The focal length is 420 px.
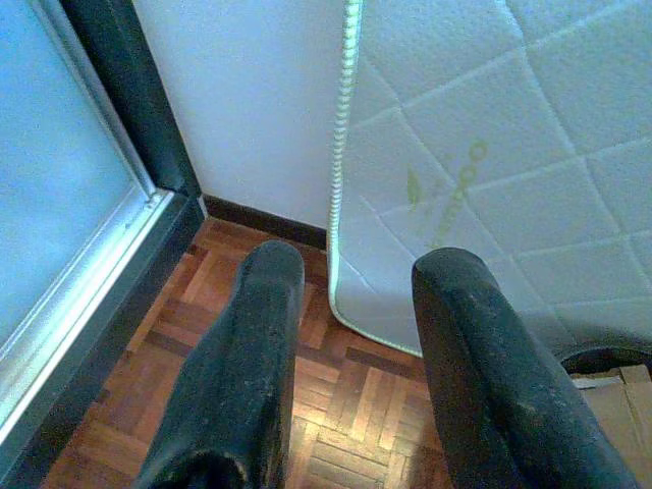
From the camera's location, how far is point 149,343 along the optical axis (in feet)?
2.51

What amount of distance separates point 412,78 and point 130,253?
2.074 ft

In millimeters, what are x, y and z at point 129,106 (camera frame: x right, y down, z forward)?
(-312, -210, 642)

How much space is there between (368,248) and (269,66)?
0.835 feet

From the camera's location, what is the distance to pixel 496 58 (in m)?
0.27

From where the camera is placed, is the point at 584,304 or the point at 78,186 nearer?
the point at 584,304

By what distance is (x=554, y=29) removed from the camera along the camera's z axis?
242 mm

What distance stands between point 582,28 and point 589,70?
0.03 metres

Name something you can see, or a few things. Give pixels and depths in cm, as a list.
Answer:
- bin (610, 360): 49.5 cm
- parquet floor (346, 429): 69.1 cm

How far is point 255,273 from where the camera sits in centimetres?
8.5

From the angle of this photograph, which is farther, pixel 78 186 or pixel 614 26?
pixel 78 186

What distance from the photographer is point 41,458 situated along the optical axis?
2.067 feet

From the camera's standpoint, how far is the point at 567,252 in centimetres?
39.3

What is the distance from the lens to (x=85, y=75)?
22.65 inches

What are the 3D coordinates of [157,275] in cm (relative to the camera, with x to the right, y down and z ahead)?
(-33.2, 6.4, 79.4)

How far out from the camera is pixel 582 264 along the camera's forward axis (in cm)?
40.0

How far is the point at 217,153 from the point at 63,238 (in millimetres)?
282

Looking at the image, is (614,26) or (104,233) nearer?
(614,26)
